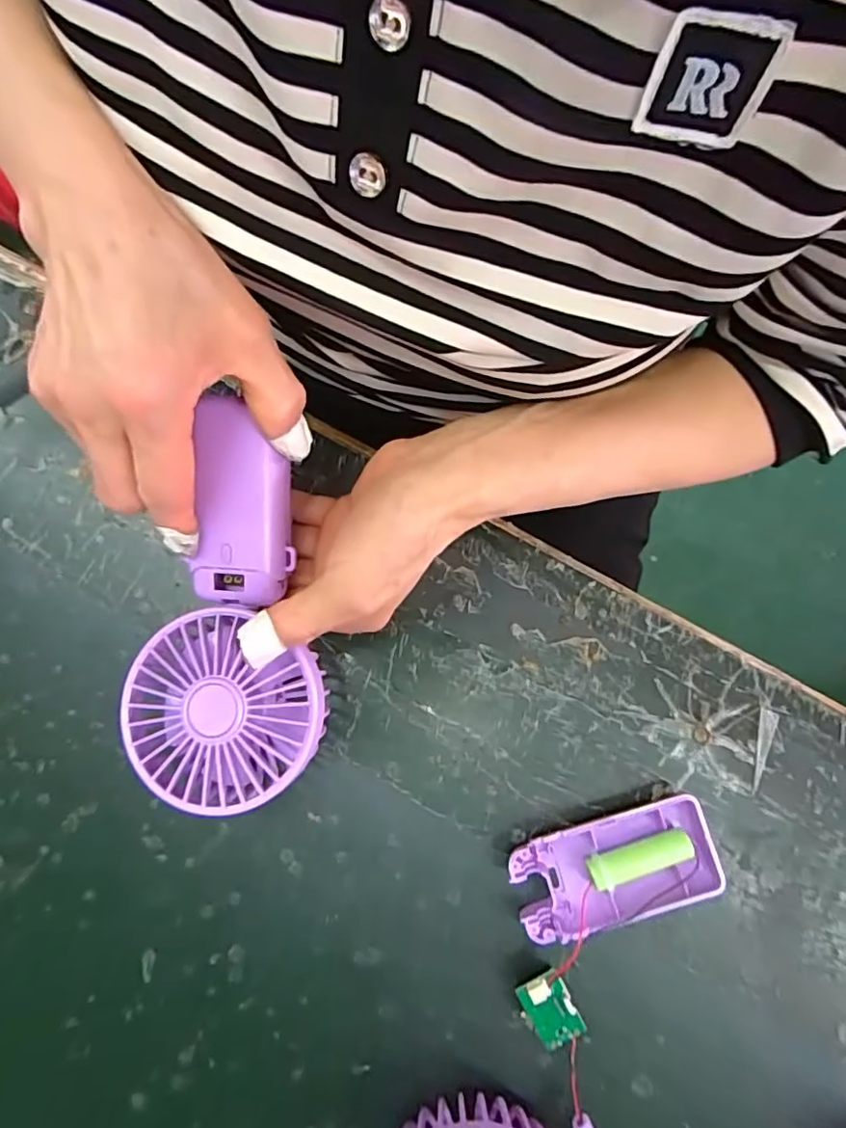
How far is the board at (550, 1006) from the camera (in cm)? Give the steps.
Opposite edges: (533, 978), (566, 1044)
Physical span ~ 3.2 cm
Apparent span = sqrt((566 - 533)**2 + (1044 - 978)**2) = 74 px
Focal length ~ 570 px
Depth = focal length * physical span / apparent span = 570 * 3.2 / 74 = 24.6 cm
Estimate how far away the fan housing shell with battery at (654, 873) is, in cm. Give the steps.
Opposite edges: (519, 916), (718, 854)
Physical span ~ 9.7 cm
Apparent span = sqrt((718 - 519)**2 + (916 - 854)**2) = 208 px
Depth = focal length * physical span / apparent span = 570 * 9.7 / 208 = 26.6 cm
